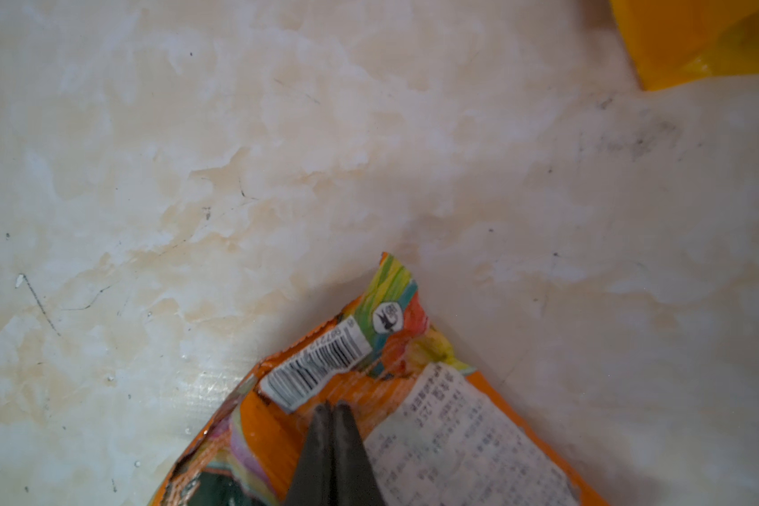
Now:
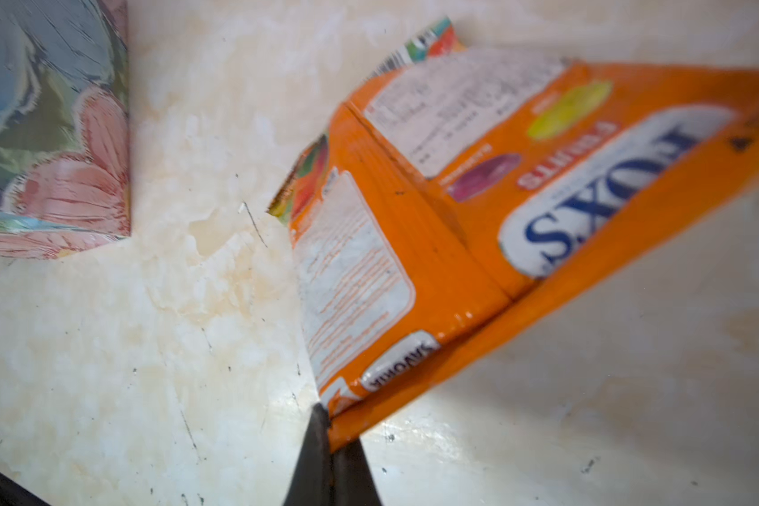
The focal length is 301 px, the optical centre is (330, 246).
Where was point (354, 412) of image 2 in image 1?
moved
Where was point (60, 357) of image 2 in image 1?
out of view
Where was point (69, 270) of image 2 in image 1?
out of view
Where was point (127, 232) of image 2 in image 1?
out of view
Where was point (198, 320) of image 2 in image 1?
out of view
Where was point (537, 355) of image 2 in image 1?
hidden
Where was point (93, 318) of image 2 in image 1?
out of view
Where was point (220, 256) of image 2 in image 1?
out of view
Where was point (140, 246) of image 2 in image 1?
out of view
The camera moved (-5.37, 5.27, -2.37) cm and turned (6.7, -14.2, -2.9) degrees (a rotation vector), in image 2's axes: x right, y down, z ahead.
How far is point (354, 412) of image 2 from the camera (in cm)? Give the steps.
In image 1: it moved, so can't triangulate
Estimated depth ≈ 8.2 cm
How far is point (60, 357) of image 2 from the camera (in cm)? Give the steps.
In image 1: out of view, so can't triangulate
Estimated depth ≈ 26.5 cm
